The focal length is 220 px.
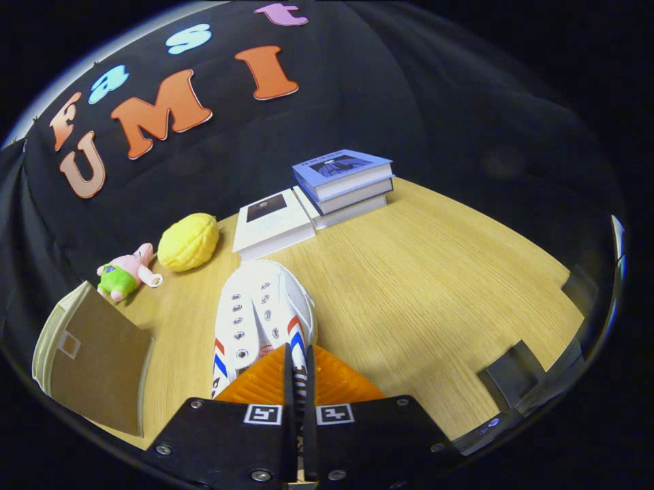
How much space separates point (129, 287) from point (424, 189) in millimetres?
800

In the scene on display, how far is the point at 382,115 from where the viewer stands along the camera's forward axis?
67.5 centimetres

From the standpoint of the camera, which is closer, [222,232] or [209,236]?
[209,236]

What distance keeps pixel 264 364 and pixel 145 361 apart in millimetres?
317

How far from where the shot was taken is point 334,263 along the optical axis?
1.114 feet

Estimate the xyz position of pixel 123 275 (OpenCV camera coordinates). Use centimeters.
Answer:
(-52.2, 8.5, 39.5)

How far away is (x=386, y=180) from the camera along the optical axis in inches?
15.57

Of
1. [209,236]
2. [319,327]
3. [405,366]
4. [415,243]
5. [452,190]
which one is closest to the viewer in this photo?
[405,366]

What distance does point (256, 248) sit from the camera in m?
0.41

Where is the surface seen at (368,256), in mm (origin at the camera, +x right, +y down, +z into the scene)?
(63, 20, 330)

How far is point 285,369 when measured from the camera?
0.340 feet

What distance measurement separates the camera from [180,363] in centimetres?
22.5

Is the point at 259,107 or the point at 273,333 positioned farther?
the point at 259,107

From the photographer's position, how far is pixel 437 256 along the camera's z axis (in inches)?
11.32

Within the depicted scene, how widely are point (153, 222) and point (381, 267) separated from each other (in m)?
0.84

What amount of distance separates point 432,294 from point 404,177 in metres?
0.71

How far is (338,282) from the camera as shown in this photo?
0.30 meters

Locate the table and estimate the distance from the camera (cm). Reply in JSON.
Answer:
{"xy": [437, 286], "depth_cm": 24.5}
